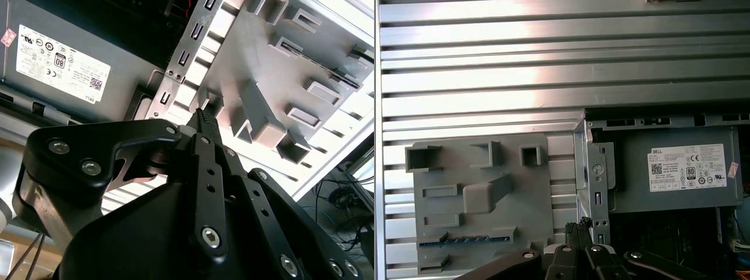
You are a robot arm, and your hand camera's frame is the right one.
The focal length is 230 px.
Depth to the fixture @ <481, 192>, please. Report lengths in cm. approximately 23.3cm
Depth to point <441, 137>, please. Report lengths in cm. approximately 37.8cm
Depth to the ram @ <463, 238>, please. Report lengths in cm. approximately 35.9cm
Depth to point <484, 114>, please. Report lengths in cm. approximately 38.1cm
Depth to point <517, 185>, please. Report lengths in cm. approximately 37.1cm
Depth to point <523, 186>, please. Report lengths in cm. approximately 37.2cm
